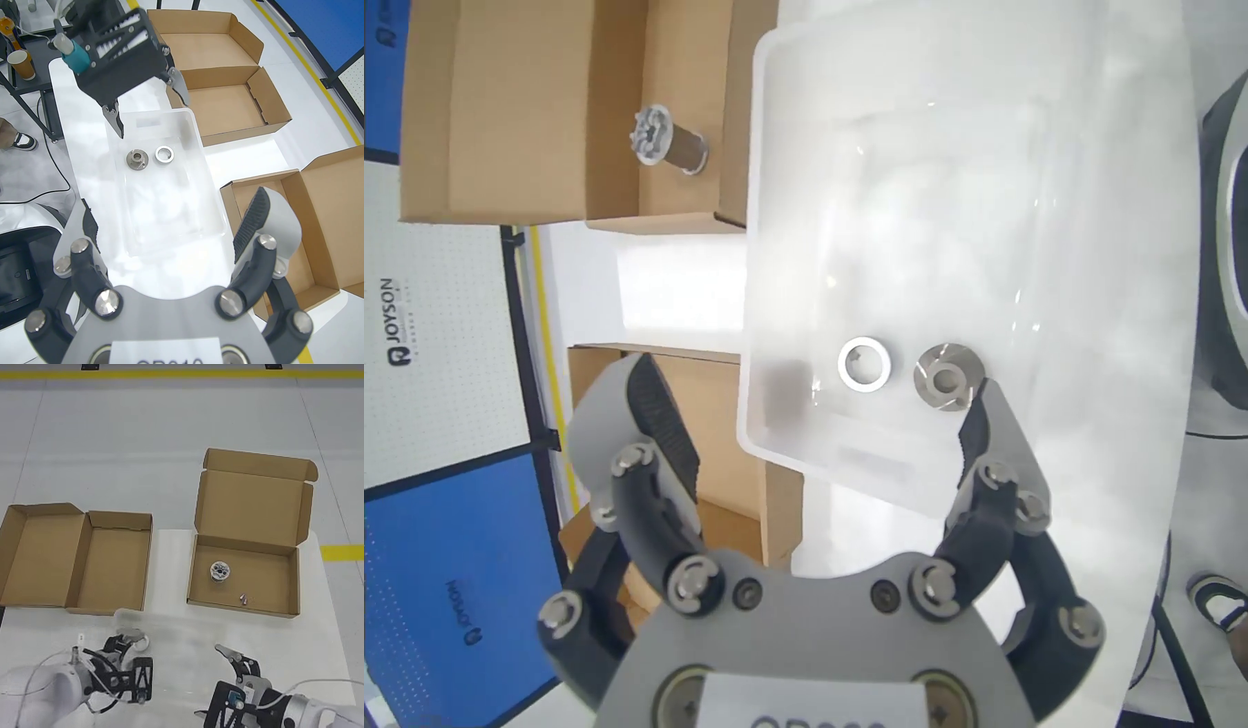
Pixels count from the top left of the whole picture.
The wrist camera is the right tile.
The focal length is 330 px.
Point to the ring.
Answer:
(865, 365)

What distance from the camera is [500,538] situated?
134.5 cm

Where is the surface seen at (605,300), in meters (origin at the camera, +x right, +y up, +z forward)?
(-0.756, 0.255, 1.250)

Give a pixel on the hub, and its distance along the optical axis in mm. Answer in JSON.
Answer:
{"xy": [948, 377], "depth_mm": 255}

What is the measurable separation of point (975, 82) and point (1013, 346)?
7.87 inches

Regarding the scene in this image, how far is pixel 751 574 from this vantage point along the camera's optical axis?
6.3 centimetres

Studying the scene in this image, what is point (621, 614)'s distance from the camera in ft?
0.24

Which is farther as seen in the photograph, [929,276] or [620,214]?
[620,214]

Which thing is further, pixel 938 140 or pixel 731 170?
pixel 731 170

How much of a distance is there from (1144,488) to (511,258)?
194.6 centimetres

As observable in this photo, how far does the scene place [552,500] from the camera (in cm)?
160.9

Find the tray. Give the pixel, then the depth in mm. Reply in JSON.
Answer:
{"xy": [752, 205], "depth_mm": 241}

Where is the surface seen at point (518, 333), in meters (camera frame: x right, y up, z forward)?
(-1.266, 0.144, 1.419)

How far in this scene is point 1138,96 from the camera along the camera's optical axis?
0.19 meters

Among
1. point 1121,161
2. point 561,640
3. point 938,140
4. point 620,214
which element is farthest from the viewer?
point 620,214

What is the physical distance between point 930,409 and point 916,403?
0.01 meters

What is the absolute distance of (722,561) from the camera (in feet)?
0.21

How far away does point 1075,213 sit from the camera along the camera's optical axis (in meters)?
0.22

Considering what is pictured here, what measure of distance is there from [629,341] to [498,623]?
70.20 inches

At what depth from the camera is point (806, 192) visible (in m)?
0.30
